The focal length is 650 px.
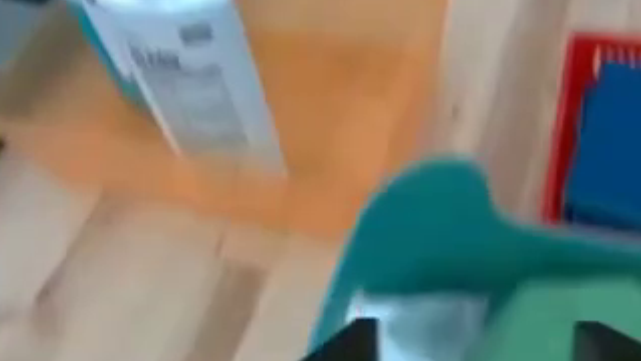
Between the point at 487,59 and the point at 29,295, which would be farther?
the point at 487,59

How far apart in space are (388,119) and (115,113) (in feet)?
0.645

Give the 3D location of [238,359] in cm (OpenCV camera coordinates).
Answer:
(-4.5, 10.2, 37.2)

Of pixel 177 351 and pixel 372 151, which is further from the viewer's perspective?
pixel 372 151

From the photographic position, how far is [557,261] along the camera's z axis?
0.308 meters

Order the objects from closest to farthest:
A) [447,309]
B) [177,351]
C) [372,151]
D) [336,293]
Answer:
[336,293]
[447,309]
[177,351]
[372,151]

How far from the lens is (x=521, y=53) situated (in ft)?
1.573

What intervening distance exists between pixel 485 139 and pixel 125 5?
236mm

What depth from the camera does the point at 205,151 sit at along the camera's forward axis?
38.7cm

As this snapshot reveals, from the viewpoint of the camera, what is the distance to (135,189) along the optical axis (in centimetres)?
43.7

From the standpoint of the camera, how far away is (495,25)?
1.645ft

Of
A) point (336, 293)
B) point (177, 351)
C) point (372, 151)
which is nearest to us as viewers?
point (336, 293)

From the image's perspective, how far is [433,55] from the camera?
46.9 centimetres

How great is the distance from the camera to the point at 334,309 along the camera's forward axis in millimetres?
256

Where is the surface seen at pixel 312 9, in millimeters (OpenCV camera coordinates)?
(-3, -126, 500)

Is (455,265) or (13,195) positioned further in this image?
(13,195)

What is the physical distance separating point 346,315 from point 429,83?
0.247 m

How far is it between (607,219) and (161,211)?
0.278 metres

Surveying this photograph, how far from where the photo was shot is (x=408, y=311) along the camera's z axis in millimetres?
282

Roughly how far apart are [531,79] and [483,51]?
0.148 feet

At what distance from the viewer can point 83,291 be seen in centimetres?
41.6

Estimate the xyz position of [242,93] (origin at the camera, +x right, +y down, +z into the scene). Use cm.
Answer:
(-3.9, -4.5, 35.8)

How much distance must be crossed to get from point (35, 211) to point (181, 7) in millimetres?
213
